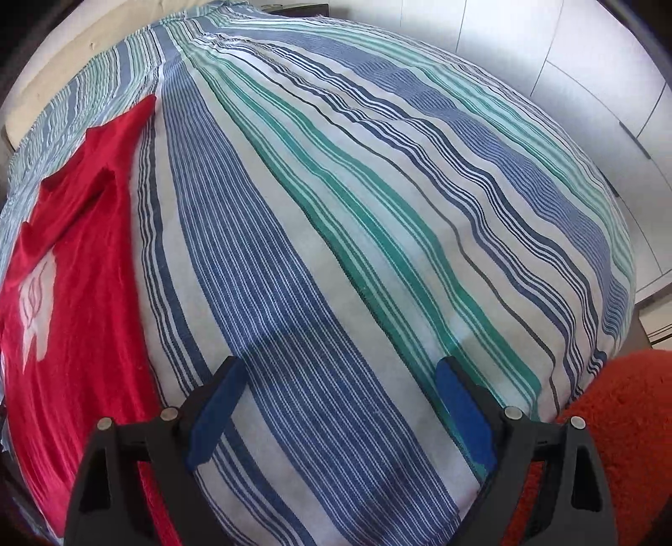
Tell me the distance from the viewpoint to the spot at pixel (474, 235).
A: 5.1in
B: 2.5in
A: 5.1in

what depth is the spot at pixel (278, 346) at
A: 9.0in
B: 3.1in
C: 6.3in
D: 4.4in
D: 4.4in

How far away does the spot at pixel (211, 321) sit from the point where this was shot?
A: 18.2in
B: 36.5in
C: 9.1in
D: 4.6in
D: 4.6in

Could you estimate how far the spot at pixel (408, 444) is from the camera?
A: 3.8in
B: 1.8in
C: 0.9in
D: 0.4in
A: 3.8in

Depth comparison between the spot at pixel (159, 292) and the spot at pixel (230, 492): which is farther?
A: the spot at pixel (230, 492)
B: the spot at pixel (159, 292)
B: the spot at pixel (159, 292)

